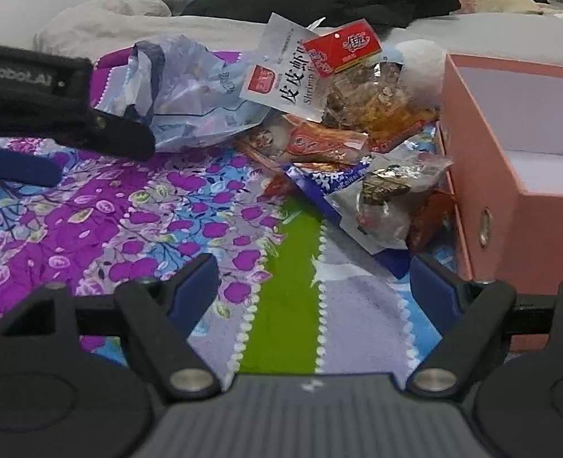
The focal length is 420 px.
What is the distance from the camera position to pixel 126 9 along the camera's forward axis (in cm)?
89.3

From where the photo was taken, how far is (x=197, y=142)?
17.29 inches

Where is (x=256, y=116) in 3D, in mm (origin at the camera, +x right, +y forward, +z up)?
(-29, 461, 127)

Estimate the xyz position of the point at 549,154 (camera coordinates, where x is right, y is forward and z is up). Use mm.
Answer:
(330, 429, 82)

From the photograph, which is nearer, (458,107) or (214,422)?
(214,422)

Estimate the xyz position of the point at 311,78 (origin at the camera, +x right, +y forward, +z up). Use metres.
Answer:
(0.034, 0.467, 0.177)

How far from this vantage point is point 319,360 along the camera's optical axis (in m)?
0.253

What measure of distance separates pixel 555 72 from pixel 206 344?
0.448m

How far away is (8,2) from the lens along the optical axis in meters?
1.057

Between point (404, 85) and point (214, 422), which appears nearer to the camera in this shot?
point (214, 422)

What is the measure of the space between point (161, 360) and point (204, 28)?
2.709 ft

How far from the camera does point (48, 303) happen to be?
81 millimetres

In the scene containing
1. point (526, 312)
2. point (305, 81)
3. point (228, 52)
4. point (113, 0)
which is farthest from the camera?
point (113, 0)

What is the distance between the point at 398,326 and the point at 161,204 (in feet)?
0.813

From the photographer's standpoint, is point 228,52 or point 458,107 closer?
point 458,107

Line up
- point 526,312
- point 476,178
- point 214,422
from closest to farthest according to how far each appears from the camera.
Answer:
point 214,422 → point 526,312 → point 476,178

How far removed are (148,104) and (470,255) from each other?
324 millimetres

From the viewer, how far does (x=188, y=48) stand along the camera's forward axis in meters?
0.477

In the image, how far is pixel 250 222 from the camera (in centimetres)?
37.0

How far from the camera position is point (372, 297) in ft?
0.960

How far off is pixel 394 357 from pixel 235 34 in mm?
683

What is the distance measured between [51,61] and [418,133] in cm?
44.4

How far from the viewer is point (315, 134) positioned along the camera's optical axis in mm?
414
